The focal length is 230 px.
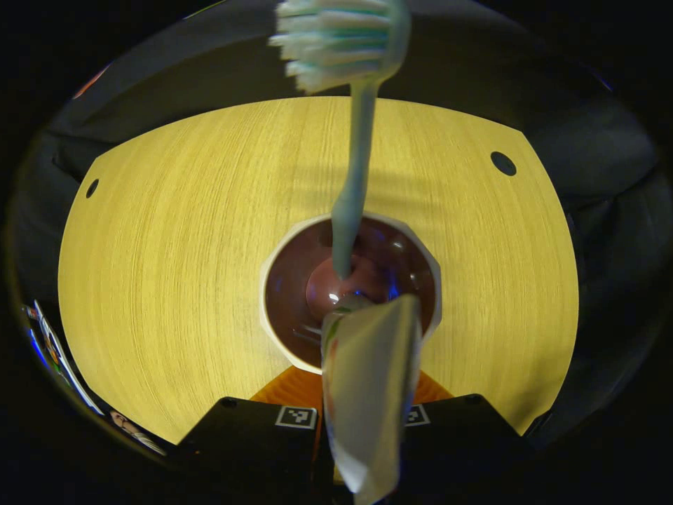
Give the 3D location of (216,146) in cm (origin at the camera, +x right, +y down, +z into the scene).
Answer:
(-21.0, -20.3, 29.9)

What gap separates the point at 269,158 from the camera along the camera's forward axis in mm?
286

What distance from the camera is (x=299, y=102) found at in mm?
309

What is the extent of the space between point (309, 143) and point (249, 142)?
10.1 cm

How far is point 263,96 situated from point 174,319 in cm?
45.0

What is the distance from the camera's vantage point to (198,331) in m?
0.248

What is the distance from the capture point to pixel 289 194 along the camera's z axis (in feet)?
0.903

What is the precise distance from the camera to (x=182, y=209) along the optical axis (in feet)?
0.921

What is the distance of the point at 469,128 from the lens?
0.991 ft

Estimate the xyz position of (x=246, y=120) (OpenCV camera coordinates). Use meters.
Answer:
(-0.168, -0.267, 0.307)

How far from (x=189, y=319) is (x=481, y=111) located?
664 millimetres

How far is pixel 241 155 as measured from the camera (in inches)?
11.44

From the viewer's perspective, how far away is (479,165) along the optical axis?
11.23 inches

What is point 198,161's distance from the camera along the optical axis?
0.967 feet

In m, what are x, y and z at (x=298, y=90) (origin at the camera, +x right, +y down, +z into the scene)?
(-0.076, -0.331, 0.293)
